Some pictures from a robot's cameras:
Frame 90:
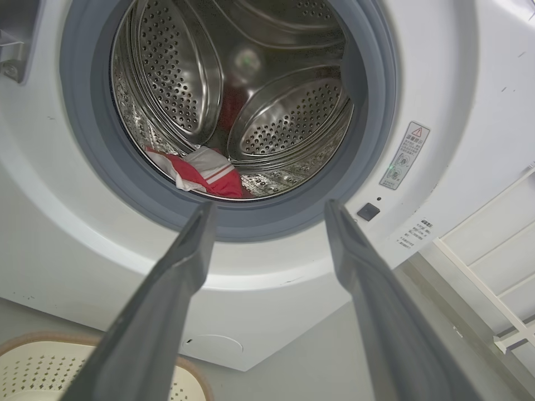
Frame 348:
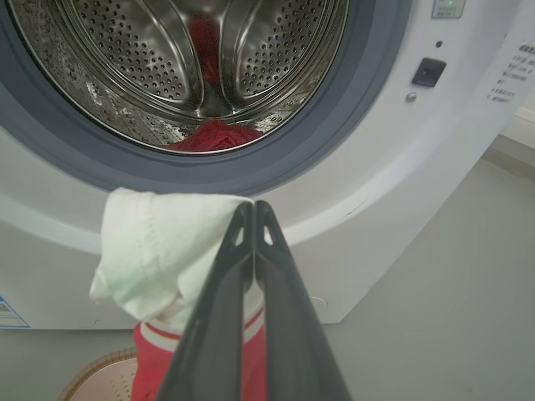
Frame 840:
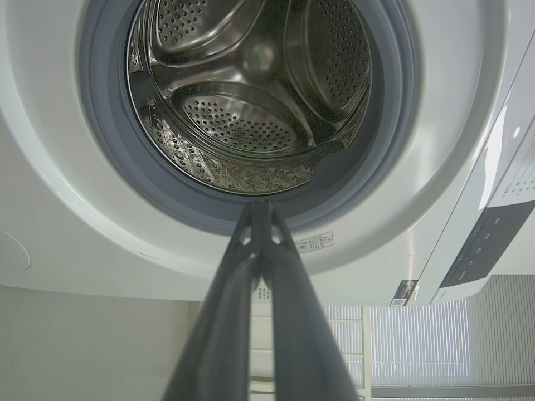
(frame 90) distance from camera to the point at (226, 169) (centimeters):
49.9
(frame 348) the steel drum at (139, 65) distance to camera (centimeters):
54.1
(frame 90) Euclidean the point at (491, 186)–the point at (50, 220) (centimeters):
53.1
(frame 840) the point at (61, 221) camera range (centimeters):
35.7
